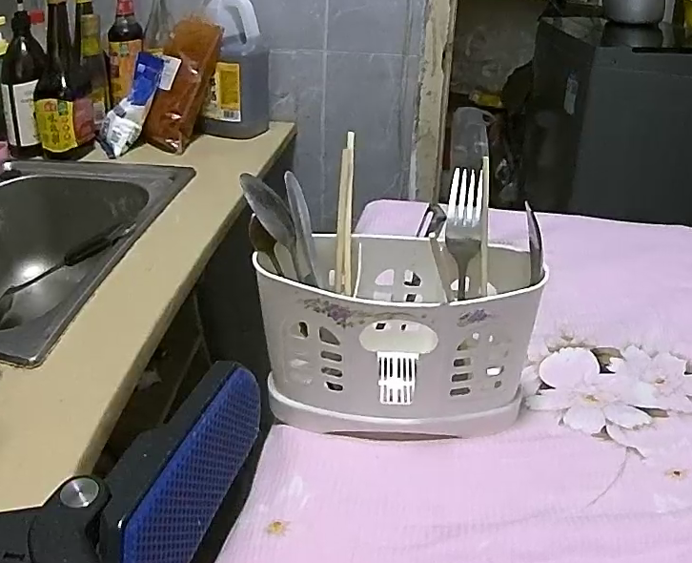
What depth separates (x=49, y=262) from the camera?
82.3cm

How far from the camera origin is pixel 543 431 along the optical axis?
0.409 meters

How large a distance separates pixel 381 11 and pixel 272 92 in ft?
0.753

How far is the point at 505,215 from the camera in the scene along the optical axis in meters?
0.695

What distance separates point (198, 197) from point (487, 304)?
1.596 feet

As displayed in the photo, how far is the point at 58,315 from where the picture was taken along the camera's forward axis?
0.511 m

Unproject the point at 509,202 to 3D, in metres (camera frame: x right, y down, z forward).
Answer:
(0.568, -0.272, 1.981)

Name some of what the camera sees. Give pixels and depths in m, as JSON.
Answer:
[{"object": "utensil caddy", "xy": [398, 350], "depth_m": 0.366}, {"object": "fork", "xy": [463, 206], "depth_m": 0.393}]

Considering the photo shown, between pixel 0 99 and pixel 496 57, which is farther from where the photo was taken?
pixel 496 57

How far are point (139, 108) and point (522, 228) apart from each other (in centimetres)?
59.9

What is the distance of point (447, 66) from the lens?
93.9 centimetres

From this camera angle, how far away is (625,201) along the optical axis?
1344mm

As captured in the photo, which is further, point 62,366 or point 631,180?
point 631,180

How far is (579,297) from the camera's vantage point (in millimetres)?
548

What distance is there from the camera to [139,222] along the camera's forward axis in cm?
65.8

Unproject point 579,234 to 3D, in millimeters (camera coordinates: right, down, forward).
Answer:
(275, -53, 657)

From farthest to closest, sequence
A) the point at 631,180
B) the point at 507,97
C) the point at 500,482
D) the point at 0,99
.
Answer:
the point at 507,97 > the point at 631,180 > the point at 0,99 > the point at 500,482

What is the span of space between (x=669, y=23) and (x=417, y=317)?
4.983 feet
